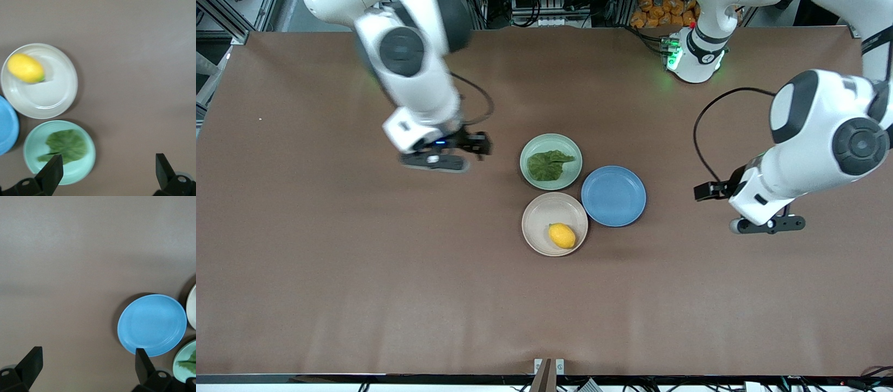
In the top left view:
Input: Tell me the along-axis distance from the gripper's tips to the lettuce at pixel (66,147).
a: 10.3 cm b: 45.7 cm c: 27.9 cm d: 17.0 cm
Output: c
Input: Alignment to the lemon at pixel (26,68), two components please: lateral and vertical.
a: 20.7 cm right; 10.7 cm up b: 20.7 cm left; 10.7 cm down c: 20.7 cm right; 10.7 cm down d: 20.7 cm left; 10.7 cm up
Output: d
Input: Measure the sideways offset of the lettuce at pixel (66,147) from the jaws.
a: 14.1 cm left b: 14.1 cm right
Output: a
